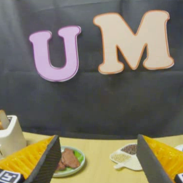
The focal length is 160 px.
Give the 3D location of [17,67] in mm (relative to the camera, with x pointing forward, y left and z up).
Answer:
(880, 439, 151)

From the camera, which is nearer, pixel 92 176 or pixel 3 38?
pixel 92 176

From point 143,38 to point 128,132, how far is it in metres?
0.536

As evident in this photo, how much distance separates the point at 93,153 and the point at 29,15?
91.1 cm

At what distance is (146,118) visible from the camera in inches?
29.55

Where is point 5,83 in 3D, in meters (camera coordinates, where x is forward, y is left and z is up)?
(0.924, 0.547, 0.041)

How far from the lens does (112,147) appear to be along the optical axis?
2.180 ft

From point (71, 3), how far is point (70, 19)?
0.362 feet

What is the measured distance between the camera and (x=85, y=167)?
548mm

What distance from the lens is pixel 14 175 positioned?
0.071m

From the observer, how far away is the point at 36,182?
8.0 centimetres

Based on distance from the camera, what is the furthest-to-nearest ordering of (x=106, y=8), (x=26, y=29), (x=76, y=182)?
1. (x=26, y=29)
2. (x=106, y=8)
3. (x=76, y=182)

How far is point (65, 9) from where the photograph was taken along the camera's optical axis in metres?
0.756

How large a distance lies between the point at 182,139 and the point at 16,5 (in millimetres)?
1296

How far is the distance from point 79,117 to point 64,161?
0.324m

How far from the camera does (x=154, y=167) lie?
9.5cm

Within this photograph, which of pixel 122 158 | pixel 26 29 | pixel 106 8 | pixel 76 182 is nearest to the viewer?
pixel 76 182

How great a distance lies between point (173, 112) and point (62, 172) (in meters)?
0.581

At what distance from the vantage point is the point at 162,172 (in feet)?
0.262

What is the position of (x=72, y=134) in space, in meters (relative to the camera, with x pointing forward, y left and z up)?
(0.863, 0.104, -0.271)

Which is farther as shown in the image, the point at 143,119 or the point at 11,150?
the point at 143,119

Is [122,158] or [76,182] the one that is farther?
[122,158]

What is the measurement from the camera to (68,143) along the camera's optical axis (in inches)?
29.05
